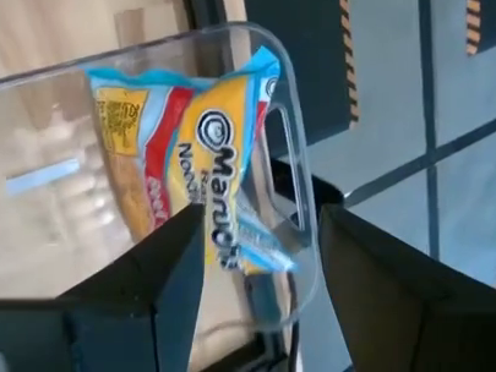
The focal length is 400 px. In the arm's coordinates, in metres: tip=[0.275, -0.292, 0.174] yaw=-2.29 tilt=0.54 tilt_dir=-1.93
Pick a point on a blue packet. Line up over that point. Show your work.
Blue packet: at (186, 164)
Going straight down, the gripper lands at: (126, 149)
Error right in the picture ≈ 0.022 m
Error up in the picture ≈ -0.004 m
Picture right, in the arm's axes = (cos(yaw), sin(yaw)) = (cos(-2.29), sin(-2.29)) = (-0.659, -0.752)
Picture up, in the arm's axes = (-sin(yaw), cos(yaw)) = (0.752, -0.659)
Move = error right · picture right + error up · picture up = 0.022 · (-0.659, -0.752) + (-0.004) · (0.752, -0.659) = (-0.018, -0.014) m
New position = tip + move = (0.275, -0.292) + (-0.018, -0.014) = (0.257, -0.306) m
Distance to move = √((-0.018)² + (-0.014)²) = 0.023 m
Lined up before the move (within 0.02 m)? 0.023 ≥ 0.02, so no
